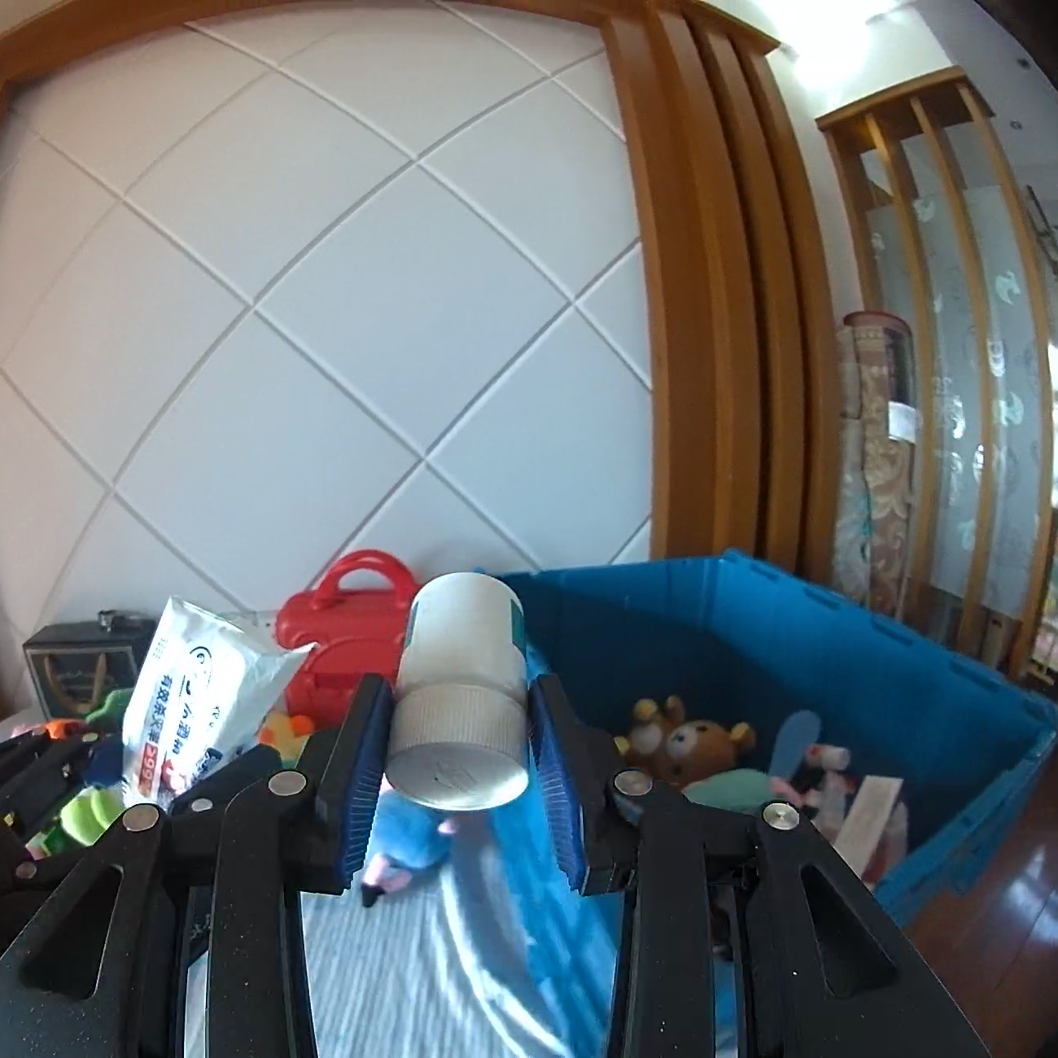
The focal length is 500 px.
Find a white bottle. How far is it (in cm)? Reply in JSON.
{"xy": [459, 736], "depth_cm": 9.7}
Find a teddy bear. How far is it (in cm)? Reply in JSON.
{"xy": [680, 751], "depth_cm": 56.0}
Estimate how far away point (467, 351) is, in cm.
84.6
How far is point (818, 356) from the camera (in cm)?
82.2
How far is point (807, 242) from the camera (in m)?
0.760
